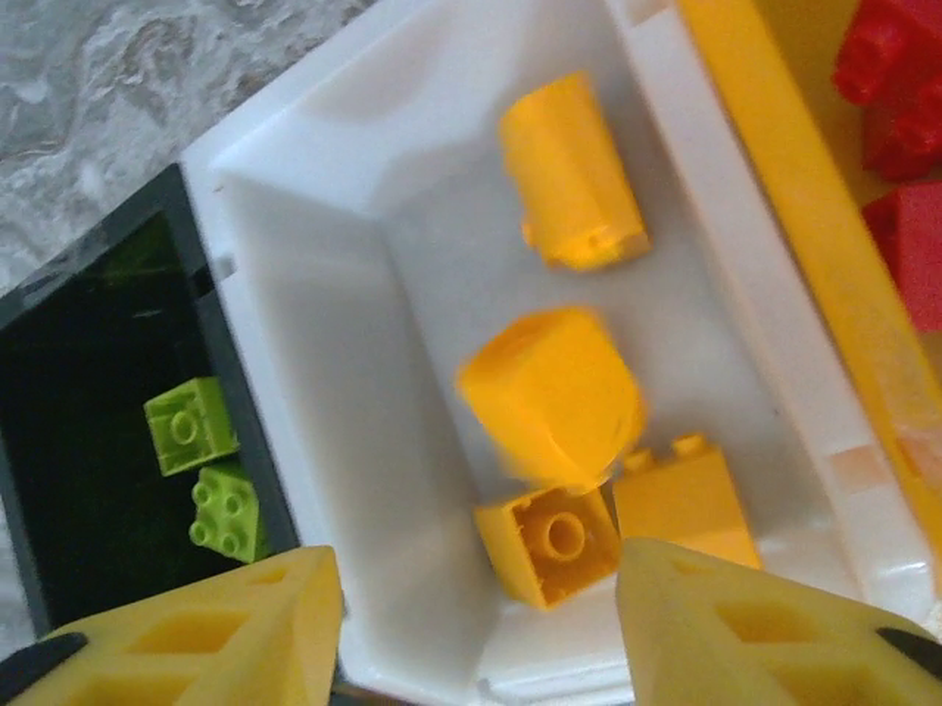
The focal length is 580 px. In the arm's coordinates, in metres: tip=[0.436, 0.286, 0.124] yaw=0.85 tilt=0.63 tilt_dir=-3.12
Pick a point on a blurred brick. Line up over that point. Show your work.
Blurred brick: pixel (549, 394)
Spot straight below the gripper: (585, 490)
Gap right in the image ≈ -0.007 m
Gap up in the image ≈ 0.026 m
Image right, in the arm's axes = (cos(yaw), sin(yaw)) = (cos(0.85), sin(0.85)) = (0.660, 0.751)
Image up, in the arm's axes = (-sin(yaw), cos(yaw)) = (-0.751, 0.660)
Move = gap right × image right + gap up × image up = -0.007 × (0.660, 0.751) + 0.026 × (-0.751, 0.660) = (-0.024, 0.012) m
New position = tip + move = (0.436, 0.286) + (-0.024, 0.012) = (0.412, 0.298) m
Length of the move = √((-0.024)² + 0.012²) = 0.027 m
Lined up before moving (within 0.02 m)? 0.027 ≥ 0.02, so no
